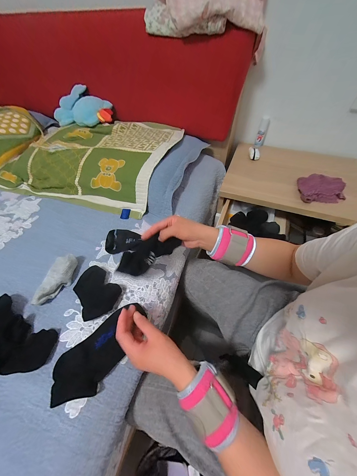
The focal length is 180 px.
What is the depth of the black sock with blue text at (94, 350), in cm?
35.3
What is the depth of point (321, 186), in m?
0.634
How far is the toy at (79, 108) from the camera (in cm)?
76.3
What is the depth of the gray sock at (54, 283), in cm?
43.6
